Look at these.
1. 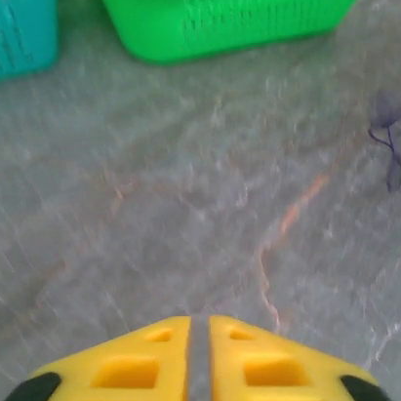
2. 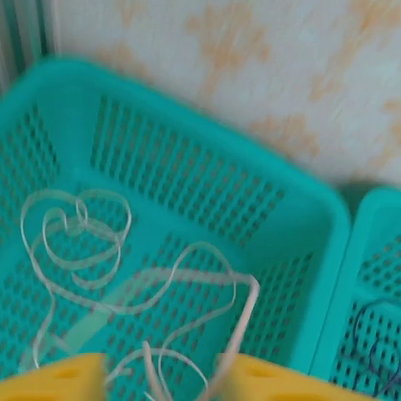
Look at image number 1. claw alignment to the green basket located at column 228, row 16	Right by 1.9 centimetres, then up by 6.6 centimetres.
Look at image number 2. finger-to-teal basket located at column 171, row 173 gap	24.7 centimetres.
